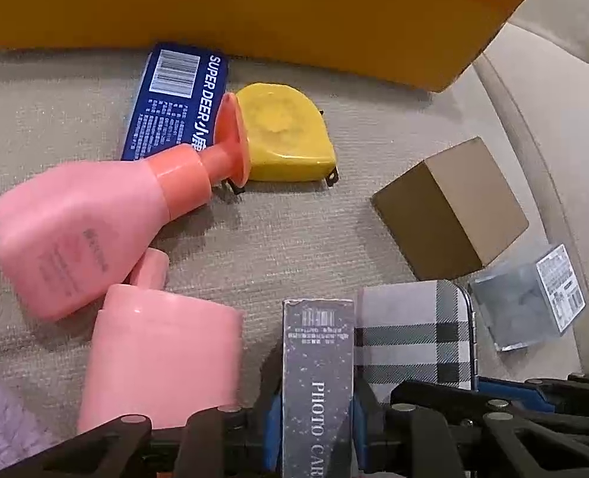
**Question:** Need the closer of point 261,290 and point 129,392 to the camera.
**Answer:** Point 129,392

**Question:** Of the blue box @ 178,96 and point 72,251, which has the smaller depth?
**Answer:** Point 72,251

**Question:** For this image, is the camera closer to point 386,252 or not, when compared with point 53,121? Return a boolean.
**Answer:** False

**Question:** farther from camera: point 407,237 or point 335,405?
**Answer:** Point 407,237

